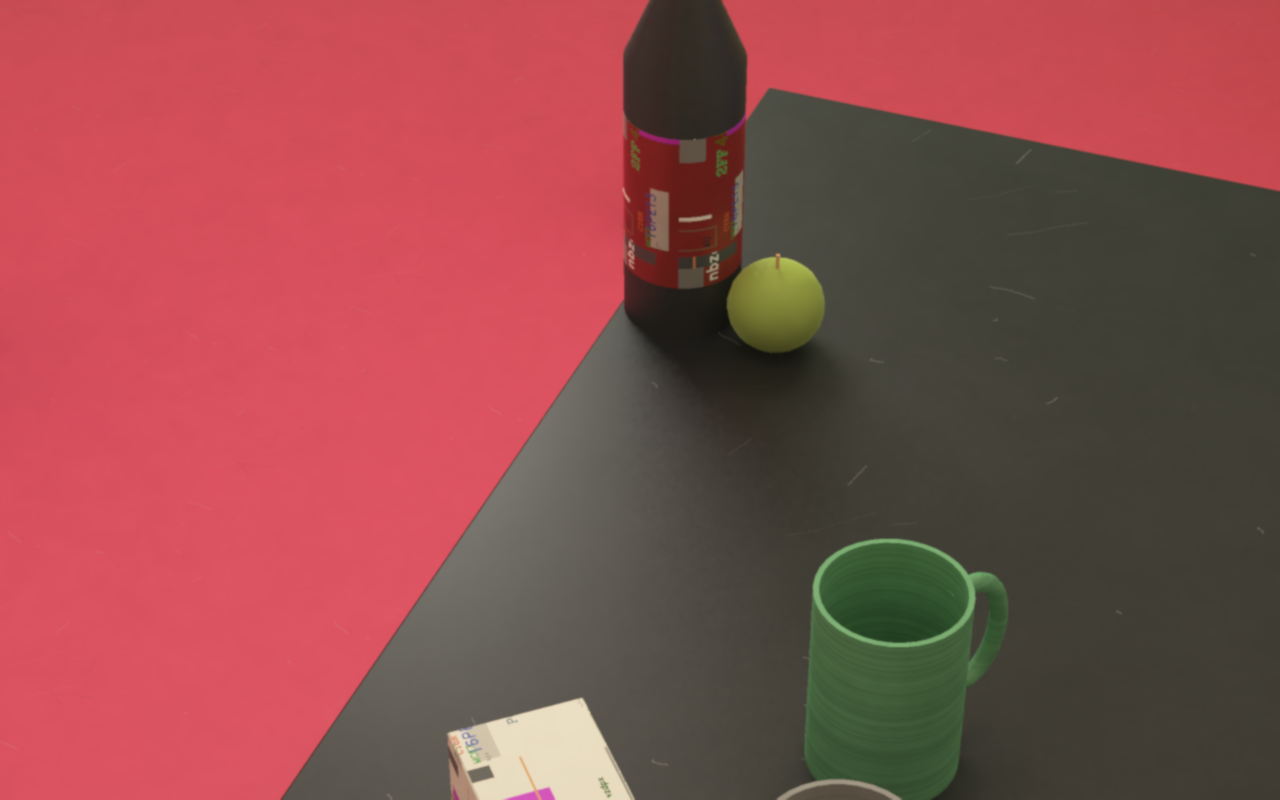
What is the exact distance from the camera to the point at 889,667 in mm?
1322

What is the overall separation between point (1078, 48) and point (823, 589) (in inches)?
92.89

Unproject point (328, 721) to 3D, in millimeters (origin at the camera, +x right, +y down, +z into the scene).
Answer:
(-302, 312, 2587)

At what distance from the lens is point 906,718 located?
1344mm

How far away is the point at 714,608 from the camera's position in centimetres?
150.6

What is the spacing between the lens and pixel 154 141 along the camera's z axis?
341.6cm

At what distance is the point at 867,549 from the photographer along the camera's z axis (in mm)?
1376

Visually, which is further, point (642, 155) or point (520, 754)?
point (642, 155)

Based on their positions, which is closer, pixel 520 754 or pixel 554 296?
pixel 520 754

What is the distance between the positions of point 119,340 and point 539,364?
0.49 m

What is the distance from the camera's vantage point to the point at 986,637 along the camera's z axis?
1414 millimetres

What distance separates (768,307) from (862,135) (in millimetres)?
285

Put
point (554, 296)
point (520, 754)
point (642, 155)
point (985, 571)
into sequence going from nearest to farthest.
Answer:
point (520, 754)
point (985, 571)
point (642, 155)
point (554, 296)

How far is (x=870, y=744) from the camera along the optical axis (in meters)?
1.36

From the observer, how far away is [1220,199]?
1835mm

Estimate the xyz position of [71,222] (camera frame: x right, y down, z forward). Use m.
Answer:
(-0.696, -0.217, 3.270)

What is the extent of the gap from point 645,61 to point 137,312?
1.64 meters

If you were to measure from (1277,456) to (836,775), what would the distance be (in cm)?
40.0

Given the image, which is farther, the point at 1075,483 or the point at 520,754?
the point at 1075,483

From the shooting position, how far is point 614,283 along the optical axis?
3167 millimetres

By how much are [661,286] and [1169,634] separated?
39.9cm

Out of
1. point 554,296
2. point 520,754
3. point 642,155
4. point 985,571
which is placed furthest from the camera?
point 554,296

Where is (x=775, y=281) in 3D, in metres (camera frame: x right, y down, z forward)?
(0.084, -0.074, 1.663)
